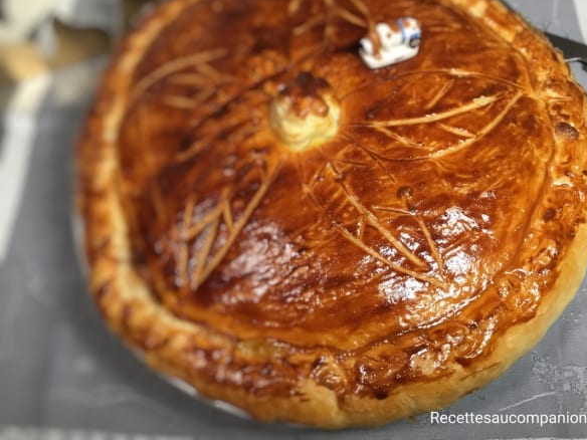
[request] Quick one: depth of the pastry center knob? I need it in centimetres.
[reply] around 43.5 cm
[request] What's the distance from my viewpoint to the small white figurine at 391,42? I need it in centimetres.
[reply] around 44.2 cm
[request] how much farther is pixel 56,291 compared to pixel 194,145
I need it in centimetres.
[reply] around 10.8 cm
[request] How far is the pastry center knob at 305,113 to the small white figurine at 391,42? I need it in centimetres.
[reply] around 5.7 cm
[request] Checking: how far is pixel 430,299 from my camera right now? I need it in centimetres.
[reply] around 41.5 cm
[request] what depth is pixel 503,270 at
I need it in centimetres.
[reply] around 41.6 cm
